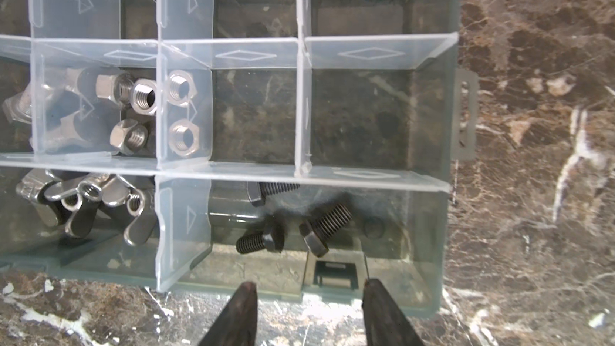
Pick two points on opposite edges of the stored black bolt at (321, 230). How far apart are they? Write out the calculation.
Real size ≈ 3.4 cm
Edge pixels: (307, 245), (345, 206)
Apparent size = √((345 - 307)² + (245 - 206)²) = 54 px
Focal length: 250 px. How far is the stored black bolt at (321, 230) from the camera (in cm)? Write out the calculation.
Depth = focal length × real size / apparent size = 250 × 3.4 / 54 = 15.7 cm
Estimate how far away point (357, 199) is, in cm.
17.7
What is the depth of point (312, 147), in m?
0.178
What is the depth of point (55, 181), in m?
0.180
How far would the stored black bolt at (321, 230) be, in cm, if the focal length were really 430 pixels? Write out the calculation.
Depth = focal length × real size / apparent size = 430 × 3.4 / 54 = 27.1 cm
